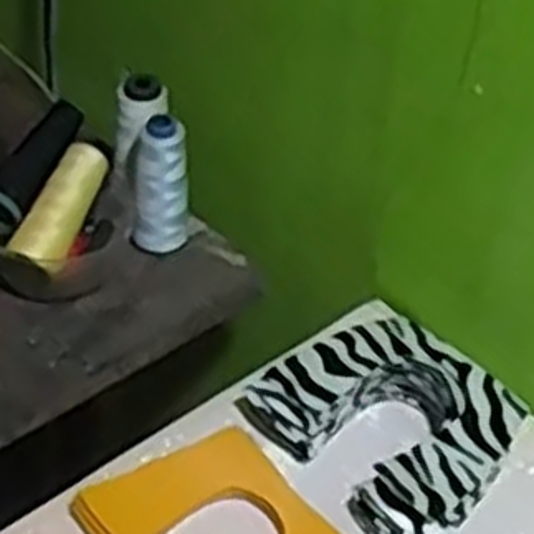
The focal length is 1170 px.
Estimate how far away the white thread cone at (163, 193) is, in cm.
91.7
